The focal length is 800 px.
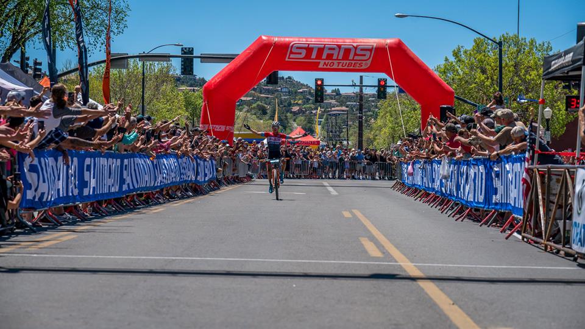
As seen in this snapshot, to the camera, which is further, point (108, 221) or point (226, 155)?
point (226, 155)

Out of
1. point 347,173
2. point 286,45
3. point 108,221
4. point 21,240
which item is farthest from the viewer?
point 347,173

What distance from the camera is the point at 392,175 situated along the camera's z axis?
5178 centimetres

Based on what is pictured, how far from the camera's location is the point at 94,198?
15219 mm

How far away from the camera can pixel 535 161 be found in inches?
451

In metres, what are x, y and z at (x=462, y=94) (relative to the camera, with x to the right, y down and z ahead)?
(12.38, -5.14, 58.72)

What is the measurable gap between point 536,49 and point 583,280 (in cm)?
5454

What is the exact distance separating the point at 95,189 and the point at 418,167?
1266 cm

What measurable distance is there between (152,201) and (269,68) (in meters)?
14.2

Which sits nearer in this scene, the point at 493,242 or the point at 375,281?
the point at 375,281

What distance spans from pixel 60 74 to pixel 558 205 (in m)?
28.7

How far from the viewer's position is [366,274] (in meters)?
7.75

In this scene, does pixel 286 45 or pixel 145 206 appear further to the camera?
pixel 286 45

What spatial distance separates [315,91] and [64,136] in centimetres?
3486

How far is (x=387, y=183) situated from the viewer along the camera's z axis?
43.3 metres

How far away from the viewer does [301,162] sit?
2037 inches

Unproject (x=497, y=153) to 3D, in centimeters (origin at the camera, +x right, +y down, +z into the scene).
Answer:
(355, -18, 1392)

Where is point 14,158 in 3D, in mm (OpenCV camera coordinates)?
(-4007, -84, 11617)

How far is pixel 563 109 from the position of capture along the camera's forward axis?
61906 mm

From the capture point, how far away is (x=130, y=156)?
18062 millimetres

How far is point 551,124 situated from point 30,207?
188 feet

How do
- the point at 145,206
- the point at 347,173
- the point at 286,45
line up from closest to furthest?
1. the point at 145,206
2. the point at 286,45
3. the point at 347,173

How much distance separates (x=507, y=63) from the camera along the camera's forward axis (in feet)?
191
